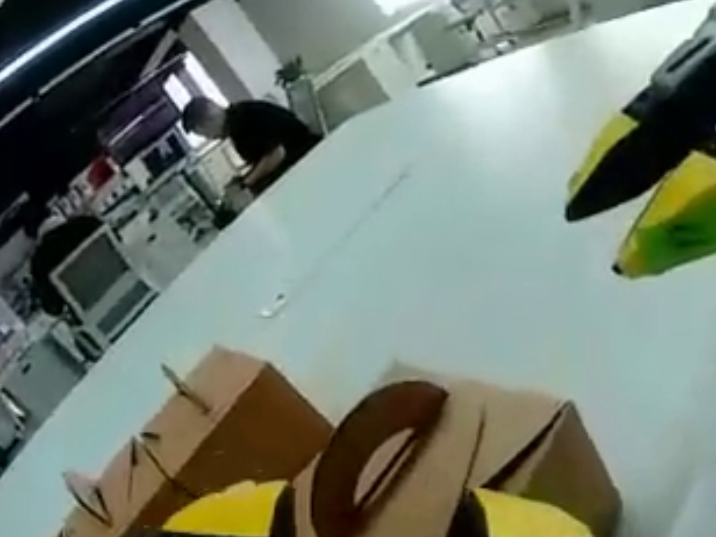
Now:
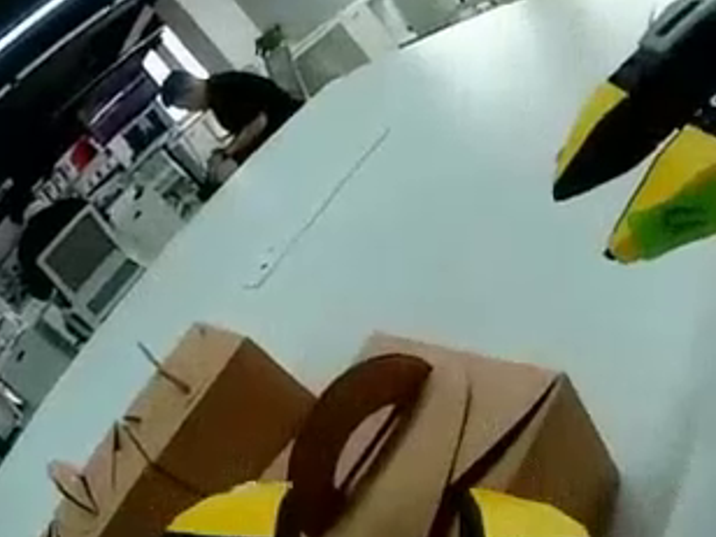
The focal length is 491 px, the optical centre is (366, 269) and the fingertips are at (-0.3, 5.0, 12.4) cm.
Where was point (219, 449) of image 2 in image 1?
[238, 467]
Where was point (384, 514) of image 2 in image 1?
[399, 529]
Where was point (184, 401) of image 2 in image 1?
[204, 420]
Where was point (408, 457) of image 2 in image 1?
[424, 477]
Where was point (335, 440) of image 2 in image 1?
[355, 461]
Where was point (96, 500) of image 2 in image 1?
[110, 512]
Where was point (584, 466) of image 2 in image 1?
[588, 486]
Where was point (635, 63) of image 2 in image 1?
[647, 97]
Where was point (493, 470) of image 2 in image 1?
[503, 485]
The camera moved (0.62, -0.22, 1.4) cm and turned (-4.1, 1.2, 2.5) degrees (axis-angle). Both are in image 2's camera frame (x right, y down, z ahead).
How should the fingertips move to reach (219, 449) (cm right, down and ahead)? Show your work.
Same point in image 1: (238, 467)
Lens distortion: too large to triangulate
Depth by eye ≈ 27.5 cm
Right of the camera ≈ -8.9 cm
Down from the camera ≈ 10.9 cm
Offset = (right, down, depth) − fingertips = (-8.9, 10.9, 27.5) − (-0.3, 5.0, 12.4) = (-8.6, 5.9, 15.1) cm
Would the fingertips close on that exact spot? no
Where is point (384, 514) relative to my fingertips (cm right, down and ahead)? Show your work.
Same point in image 1: (399, 529)
Lens distortion: too large to triangulate
Depth by eye ≈ 13.5 cm
Right of the camera ≈ 0.5 cm
Down from the camera ≈ 7.4 cm
Offset = (right, down, depth) − fingertips = (0.5, 7.4, 13.5) − (-0.3, 5.0, 12.4) = (0.8, 2.4, 1.1) cm
Would the fingertips close on that exact spot? no
